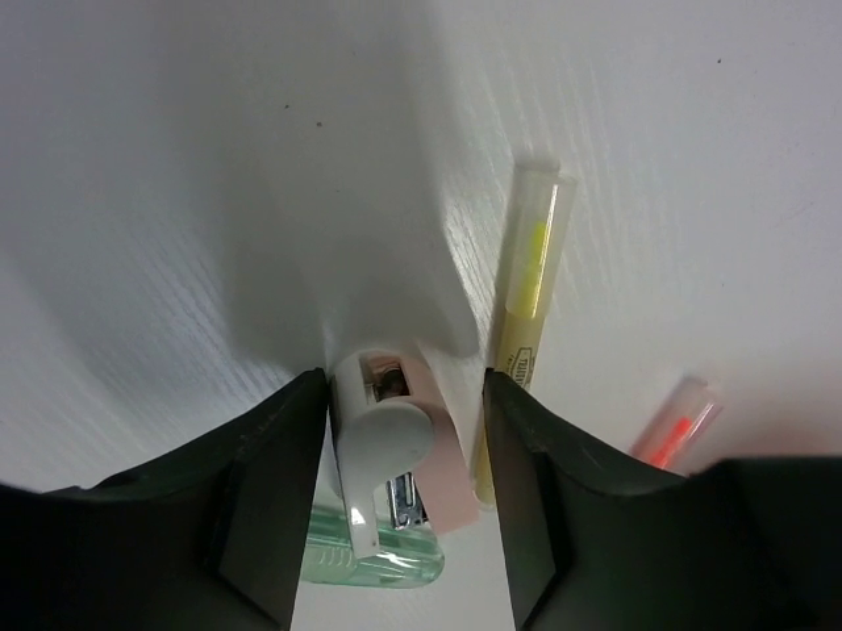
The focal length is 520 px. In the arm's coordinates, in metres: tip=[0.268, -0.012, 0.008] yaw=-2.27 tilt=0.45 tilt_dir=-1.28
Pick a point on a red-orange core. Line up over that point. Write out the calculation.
Red-orange core: at (672, 441)
Spot straight below the gripper: (402, 380)
Gap right in the image ~ 0.104 m
Gap up in the image ~ -0.049 m
Image right, in the arm's axes = (cos(yaw), sin(yaw)) = (cos(-2.27), sin(-2.27)) = (-0.644, -0.765)
Image up, in the arm's axes = (-sin(yaw), cos(yaw)) = (0.765, -0.644)
Move = gap right * image right + gap up * image up = 0.104 * (-0.644, -0.765) + (-0.049) * (0.765, -0.644) = (-0.104, -0.048) m
New position = tip + move = (0.268, -0.012) + (-0.104, -0.048) = (0.164, -0.060) m
Length of the move = sqrt((-0.104)**2 + (-0.048)**2) = 0.115 m
Lined up already (within 0.02 m)? 0.115 >= 0.02, so no
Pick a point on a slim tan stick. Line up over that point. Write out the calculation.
Slim tan stick: at (526, 316)
Spot straight below the gripper: (402, 380)
Gap right in the image ~ 0.038 m
Gap up in the image ~ 0.016 m
Image right, in the arm's axes = (cos(yaw), sin(yaw)) = (cos(-2.27), sin(-2.27)) = (-0.644, -0.765)
Image up, in the arm's axes = (-sin(yaw), cos(yaw)) = (0.765, -0.644)
Move = gap right * image right + gap up * image up = 0.038 * (-0.644, -0.765) + 0.016 * (0.765, -0.644) = (-0.012, -0.039) m
New position = tip + move = (0.268, -0.012) + (-0.012, -0.039) = (0.256, -0.051) m
Length of the move = sqrt((-0.012)**2 + (-0.039)**2) = 0.041 m
Lined up already (within 0.02 m)? 0.041 >= 0.02, so no
